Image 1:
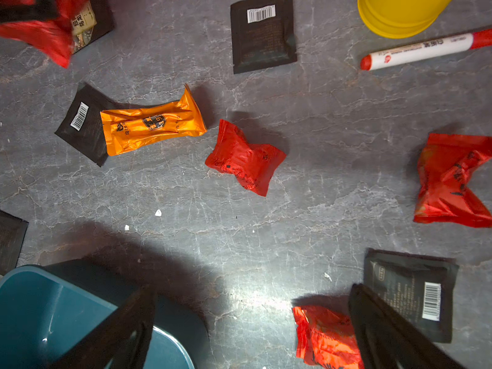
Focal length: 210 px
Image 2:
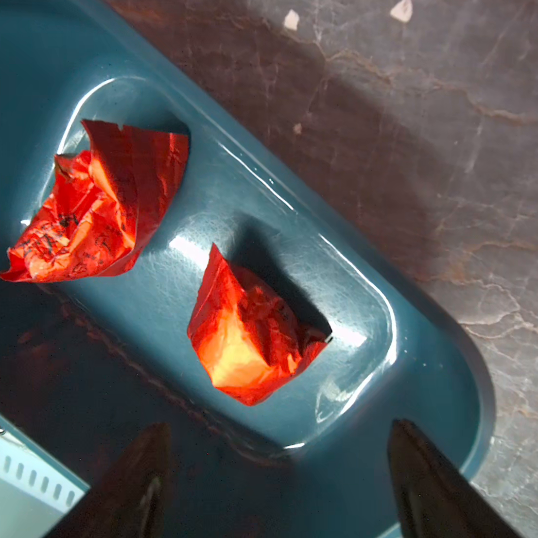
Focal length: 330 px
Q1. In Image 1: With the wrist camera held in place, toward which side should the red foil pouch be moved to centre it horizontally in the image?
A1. left

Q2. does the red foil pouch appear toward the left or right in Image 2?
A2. left

